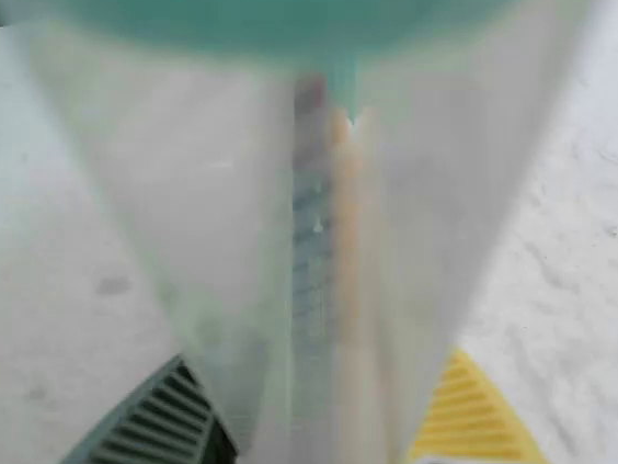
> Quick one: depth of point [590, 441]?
Approximately 0.195 m
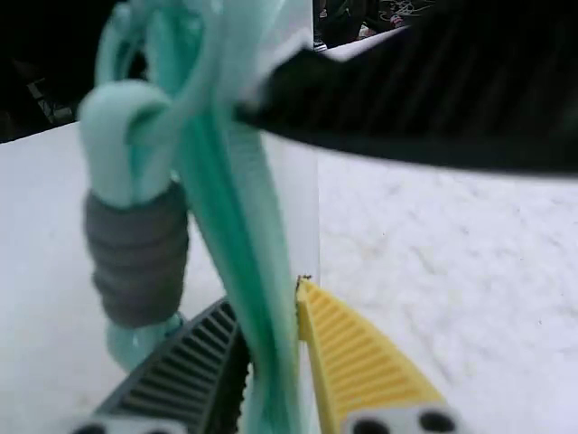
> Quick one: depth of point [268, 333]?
Approximately 0.107 m
